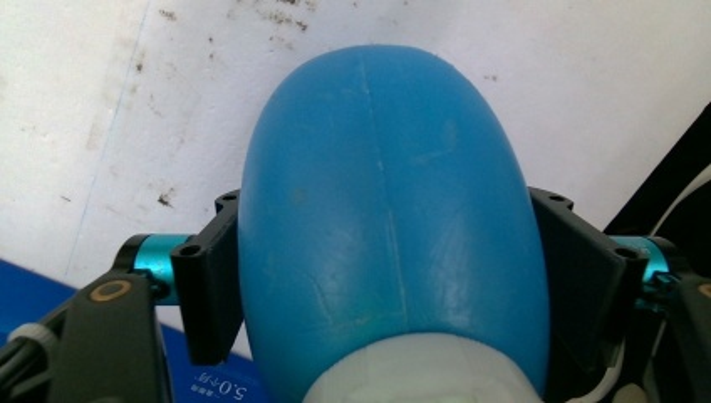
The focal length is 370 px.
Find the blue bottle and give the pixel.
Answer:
[386,219]

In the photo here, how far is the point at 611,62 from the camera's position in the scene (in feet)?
0.669

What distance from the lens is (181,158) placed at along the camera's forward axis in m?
0.212

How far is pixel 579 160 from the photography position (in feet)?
0.729

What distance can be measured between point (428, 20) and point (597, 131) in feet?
0.399

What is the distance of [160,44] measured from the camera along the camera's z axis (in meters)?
0.191

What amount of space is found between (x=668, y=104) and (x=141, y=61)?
300 mm

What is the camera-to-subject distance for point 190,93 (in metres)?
0.200

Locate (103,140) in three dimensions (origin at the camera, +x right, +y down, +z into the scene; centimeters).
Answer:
(-14.4, -3.5, 20.6)

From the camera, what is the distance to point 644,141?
0.720 ft

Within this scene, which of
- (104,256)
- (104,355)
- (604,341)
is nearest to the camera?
(104,355)

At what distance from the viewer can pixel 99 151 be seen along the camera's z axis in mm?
209

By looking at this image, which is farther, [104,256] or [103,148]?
[104,256]

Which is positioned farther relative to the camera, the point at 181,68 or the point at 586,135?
the point at 586,135

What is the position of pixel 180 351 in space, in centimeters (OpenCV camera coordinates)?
(-11.6, 9.9, 23.8)

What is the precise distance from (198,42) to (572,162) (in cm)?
22.6

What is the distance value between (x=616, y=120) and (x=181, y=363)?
0.307 m

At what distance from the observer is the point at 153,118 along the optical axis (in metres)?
0.203
